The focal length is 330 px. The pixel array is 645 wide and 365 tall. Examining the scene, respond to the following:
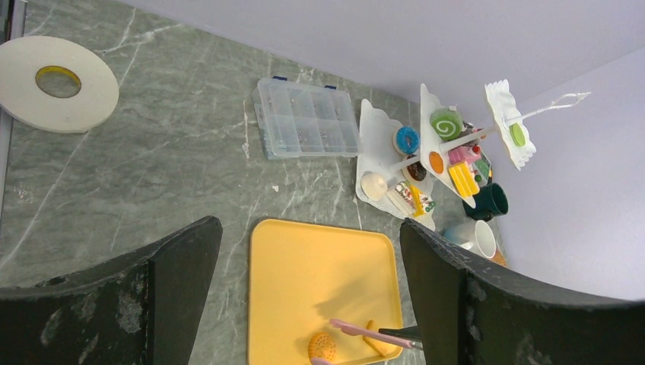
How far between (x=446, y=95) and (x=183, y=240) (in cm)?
92.8

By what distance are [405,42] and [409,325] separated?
1.850 ft

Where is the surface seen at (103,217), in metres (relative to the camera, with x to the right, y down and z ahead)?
(-0.253, 0.038, 0.377)

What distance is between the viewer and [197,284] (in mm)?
121

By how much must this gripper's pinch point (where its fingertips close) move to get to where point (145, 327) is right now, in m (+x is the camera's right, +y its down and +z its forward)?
(-0.041, 0.021, -0.062)

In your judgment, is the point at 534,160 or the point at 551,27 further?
the point at 534,160

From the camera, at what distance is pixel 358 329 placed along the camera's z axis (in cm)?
48.2

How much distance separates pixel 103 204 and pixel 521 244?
108.1 centimetres

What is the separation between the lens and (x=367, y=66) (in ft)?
2.372

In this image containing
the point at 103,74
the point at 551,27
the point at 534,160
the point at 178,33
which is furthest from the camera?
the point at 534,160

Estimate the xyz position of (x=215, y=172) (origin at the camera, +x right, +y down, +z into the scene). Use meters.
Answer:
(-0.156, -0.018, 0.482)

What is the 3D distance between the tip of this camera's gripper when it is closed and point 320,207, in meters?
0.438

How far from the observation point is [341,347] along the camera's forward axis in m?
0.516

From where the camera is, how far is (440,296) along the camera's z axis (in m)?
0.098

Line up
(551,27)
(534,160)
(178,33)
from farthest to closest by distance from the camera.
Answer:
(534,160) > (551,27) > (178,33)

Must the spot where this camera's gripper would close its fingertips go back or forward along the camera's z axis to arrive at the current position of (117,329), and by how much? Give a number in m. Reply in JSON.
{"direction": "back", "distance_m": 0.075}

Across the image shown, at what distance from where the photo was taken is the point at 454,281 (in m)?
0.088

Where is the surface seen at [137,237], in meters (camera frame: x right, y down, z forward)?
(-0.222, 0.064, 0.393)

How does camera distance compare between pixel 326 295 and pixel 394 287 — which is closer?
pixel 326 295

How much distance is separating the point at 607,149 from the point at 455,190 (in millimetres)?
543

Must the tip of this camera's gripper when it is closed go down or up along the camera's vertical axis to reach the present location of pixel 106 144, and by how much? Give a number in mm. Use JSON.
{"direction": "up", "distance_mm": 67}

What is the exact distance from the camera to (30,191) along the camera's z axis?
343 mm

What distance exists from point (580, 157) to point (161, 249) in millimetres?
1107

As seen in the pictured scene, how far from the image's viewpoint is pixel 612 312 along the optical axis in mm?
42

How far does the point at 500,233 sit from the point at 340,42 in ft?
2.563

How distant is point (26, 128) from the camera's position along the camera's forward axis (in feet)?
1.173

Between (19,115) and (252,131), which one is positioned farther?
(252,131)
